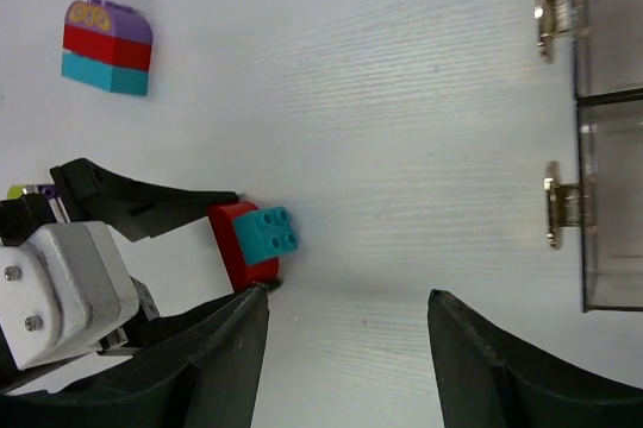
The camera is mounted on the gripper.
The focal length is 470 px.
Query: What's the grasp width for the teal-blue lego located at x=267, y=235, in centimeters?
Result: 4 cm.
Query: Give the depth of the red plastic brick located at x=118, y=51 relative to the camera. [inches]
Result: 13 in.
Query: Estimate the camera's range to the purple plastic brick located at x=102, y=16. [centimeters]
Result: 33 cm.
